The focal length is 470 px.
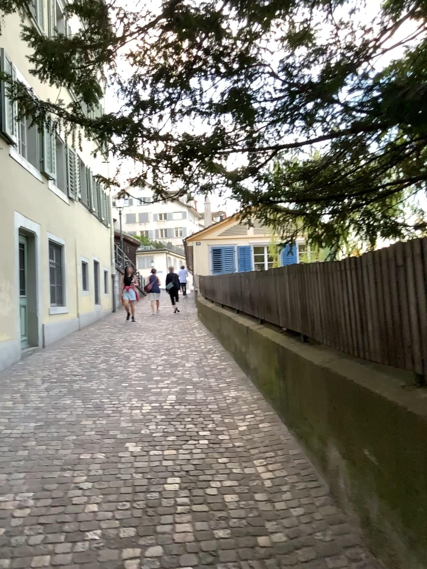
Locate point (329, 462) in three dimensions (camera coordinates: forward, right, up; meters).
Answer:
(2.88, 0.71, -1.12)

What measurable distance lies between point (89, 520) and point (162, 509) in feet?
1.39

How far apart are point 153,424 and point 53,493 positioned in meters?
1.38

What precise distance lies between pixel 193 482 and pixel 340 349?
132 cm

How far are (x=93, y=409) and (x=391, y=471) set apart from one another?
11.1 feet

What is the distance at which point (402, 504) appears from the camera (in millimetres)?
1909

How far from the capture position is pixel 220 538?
8.22ft

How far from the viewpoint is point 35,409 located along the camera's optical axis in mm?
4684

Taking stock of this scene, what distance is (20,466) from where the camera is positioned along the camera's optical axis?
11.1 ft

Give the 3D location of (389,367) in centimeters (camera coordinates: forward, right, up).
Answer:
(234, 87, -44)

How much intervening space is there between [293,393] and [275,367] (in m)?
0.62

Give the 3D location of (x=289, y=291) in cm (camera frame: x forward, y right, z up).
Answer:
(422, 68, -11)

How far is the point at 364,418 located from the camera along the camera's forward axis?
2309mm

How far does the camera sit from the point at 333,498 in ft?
9.05

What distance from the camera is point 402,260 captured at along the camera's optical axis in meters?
2.16

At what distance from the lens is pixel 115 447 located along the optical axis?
378cm

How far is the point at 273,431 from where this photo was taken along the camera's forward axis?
3996 mm
